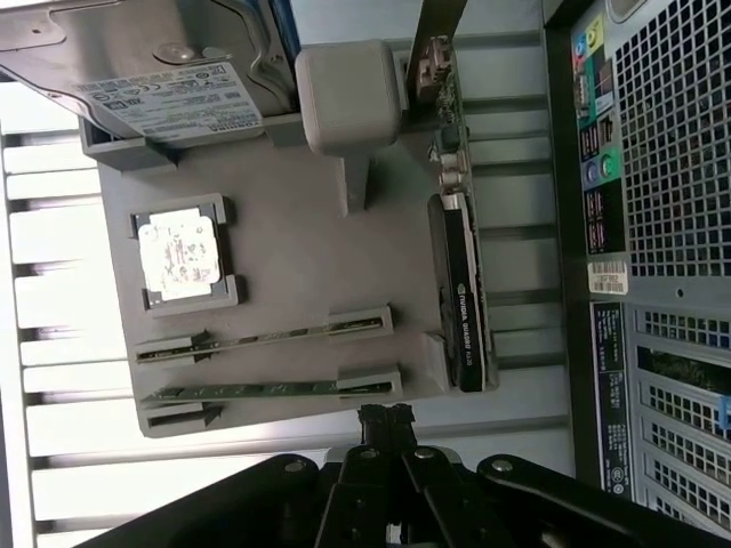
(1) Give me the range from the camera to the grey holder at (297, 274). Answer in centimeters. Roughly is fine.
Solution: 27 cm
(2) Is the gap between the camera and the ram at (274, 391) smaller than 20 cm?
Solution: No
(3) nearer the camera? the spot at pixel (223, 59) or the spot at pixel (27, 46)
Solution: The spot at pixel (27, 46)
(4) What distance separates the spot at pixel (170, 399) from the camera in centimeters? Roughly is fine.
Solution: 25 cm
